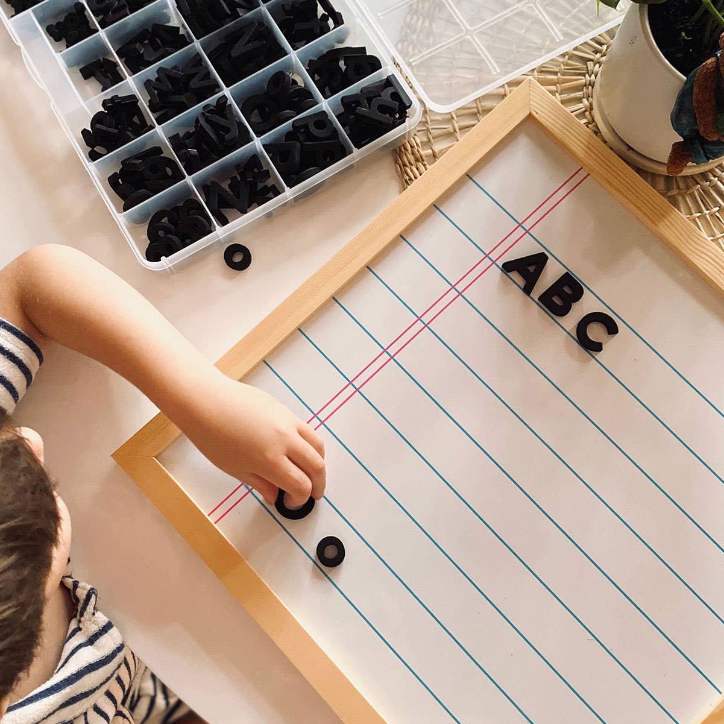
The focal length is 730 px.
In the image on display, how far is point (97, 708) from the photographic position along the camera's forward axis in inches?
25.6

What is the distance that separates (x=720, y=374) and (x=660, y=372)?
47 mm

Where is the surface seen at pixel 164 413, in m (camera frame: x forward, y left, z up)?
(0.61, 0.16, -0.04)

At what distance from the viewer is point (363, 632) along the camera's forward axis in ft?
1.87

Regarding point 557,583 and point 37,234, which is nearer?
point 557,583

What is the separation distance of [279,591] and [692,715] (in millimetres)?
324

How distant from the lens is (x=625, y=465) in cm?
58

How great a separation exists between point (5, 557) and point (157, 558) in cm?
14

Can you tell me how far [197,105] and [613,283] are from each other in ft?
1.30

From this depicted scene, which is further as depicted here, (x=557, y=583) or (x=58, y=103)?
(x=58, y=103)

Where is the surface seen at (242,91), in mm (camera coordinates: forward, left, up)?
(678, 110, 248)

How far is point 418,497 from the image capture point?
589mm

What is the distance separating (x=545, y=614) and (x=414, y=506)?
13 cm

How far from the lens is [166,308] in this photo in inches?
25.6

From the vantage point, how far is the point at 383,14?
2.33ft

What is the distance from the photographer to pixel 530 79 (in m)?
0.65

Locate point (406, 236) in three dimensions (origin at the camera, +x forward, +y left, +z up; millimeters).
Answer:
(639, -39, 109)

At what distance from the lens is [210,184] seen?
66 centimetres

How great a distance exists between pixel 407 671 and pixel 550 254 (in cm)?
36

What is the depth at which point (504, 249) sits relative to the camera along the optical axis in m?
0.63

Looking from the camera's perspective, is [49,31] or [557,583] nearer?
[557,583]
